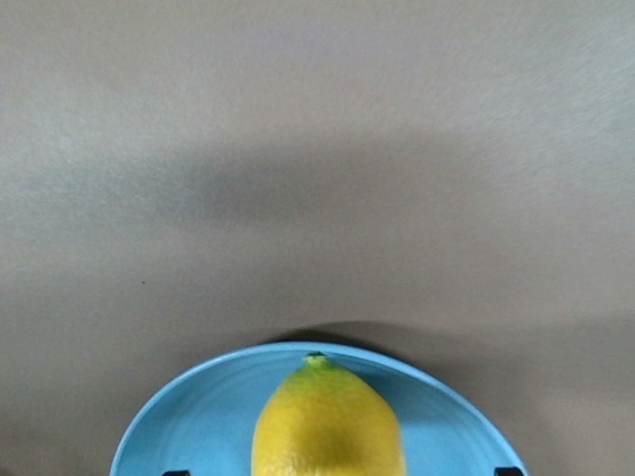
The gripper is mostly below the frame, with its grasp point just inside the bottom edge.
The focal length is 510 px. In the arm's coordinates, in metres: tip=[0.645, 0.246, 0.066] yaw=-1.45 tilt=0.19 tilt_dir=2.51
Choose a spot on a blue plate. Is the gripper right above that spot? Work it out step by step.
Blue plate: pixel (183, 431)
Going straight down, the gripper lands at: (357, 436)
Offset right in the image: about -0.088 m
Offset up in the image: about -0.025 m
Image right, in the arm's axes = (cos(yaw), sin(yaw)) = (cos(-1.45), sin(-1.45)) = (0.121, -0.993)
Image up, in the arm's axes = (-sin(yaw), cos(yaw)) = (0.993, 0.121)
Move = offset right * image right + offset up * image up = -0.088 * (0.121, -0.993) + (-0.025) * (0.993, 0.121) = (-0.035, 0.084) m
New position = tip + move = (0.645, 0.246) + (-0.035, 0.084) = (0.610, 0.330) m
Length of the move = sqrt((-0.035)^2 + 0.084^2) = 0.091 m
Lined up (within 0.02 m)? 0.091 >= 0.02, so no
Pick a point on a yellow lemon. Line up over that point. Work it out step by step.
Yellow lemon: pixel (330, 472)
Going straight down, the gripper lands at: (357, 436)
Offset right in the image: about -0.008 m
Offset up in the image: about -0.009 m
Image right, in the arm's axes = (cos(yaw), sin(yaw)) = (cos(-1.45), sin(-1.45)) = (0.121, -0.993)
Image up, in the arm's axes = (-sin(yaw), cos(yaw)) = (0.993, 0.121)
Move = offset right * image right + offset up * image up = -0.008 * (0.121, -0.993) + (-0.009) * (0.993, 0.121) = (-0.010, 0.007) m
New position = tip + move = (0.645, 0.246) + (-0.010, 0.007) = (0.635, 0.253) m
Length of the move = sqrt((-0.010)^2 + 0.007^2) = 0.012 m
Lined up to begin with (within 0.02 m)? 0.012 < 0.02, so yes
